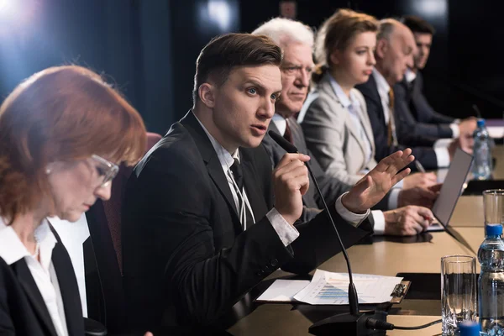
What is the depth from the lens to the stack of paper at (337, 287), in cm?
347.8
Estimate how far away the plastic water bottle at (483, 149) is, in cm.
593.2
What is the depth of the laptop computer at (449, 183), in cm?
415.1
